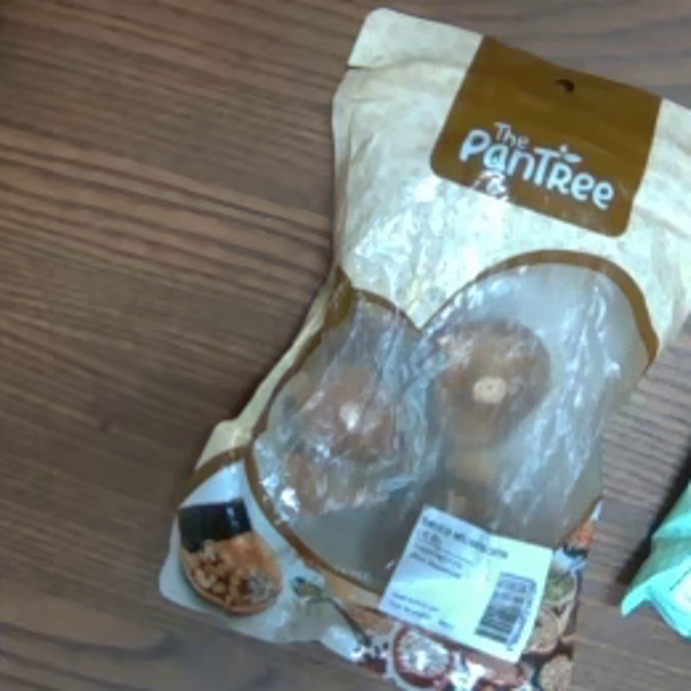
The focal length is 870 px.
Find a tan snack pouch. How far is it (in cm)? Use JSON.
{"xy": [384, 530], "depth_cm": 28.2}
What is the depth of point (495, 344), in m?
0.28
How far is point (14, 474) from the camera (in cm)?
31.6
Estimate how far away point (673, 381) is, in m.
0.31
